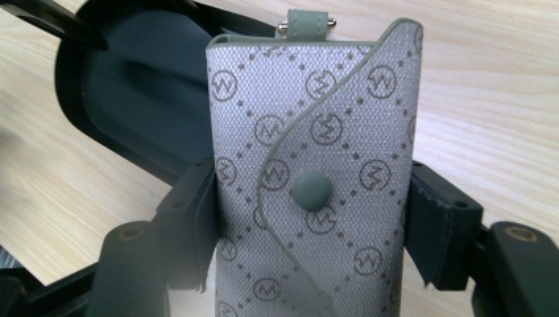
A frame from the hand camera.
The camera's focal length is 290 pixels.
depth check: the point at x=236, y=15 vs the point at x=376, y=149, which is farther I'd go with the point at x=236, y=15.
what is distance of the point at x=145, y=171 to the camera I'd estimate 10.5 inches.
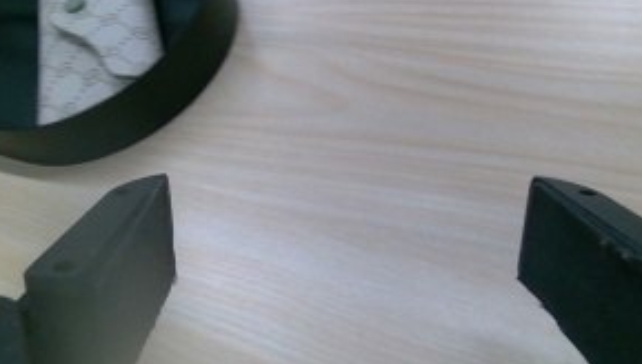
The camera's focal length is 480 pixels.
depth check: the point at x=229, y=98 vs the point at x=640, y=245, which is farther I'd go with the point at x=229, y=98.
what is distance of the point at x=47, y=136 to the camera I'd estimate 7.8 inches.
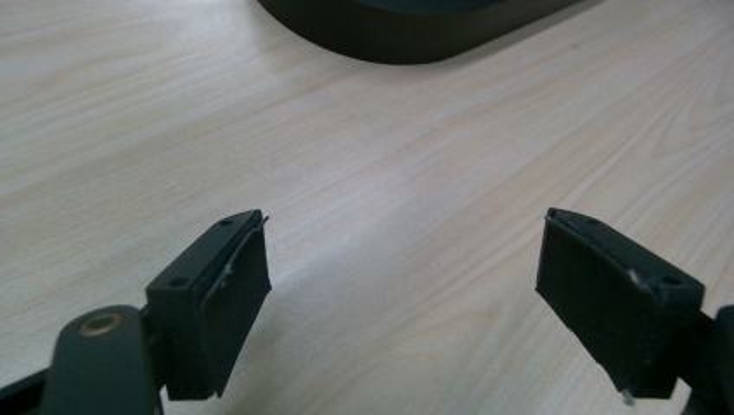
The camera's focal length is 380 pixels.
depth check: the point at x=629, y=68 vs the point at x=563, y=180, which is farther I'd go with the point at x=629, y=68.
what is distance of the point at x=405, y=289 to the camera I'd estimate 5.5 inches.
